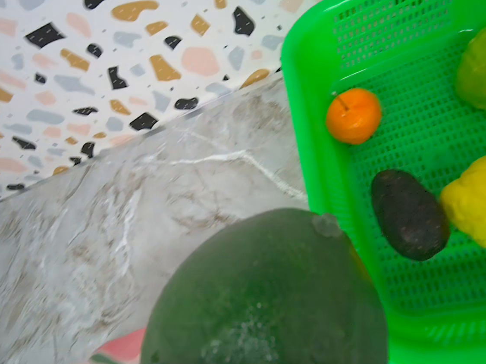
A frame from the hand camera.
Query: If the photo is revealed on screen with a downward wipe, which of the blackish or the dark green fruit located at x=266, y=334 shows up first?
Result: the blackish
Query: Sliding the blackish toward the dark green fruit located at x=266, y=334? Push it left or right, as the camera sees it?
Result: left
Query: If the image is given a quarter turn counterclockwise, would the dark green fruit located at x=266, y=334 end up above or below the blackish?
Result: below
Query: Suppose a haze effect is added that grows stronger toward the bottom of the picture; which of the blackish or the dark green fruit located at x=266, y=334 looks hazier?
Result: the dark green fruit
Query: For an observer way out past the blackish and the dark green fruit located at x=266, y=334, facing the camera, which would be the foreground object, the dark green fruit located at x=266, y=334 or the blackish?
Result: the blackish
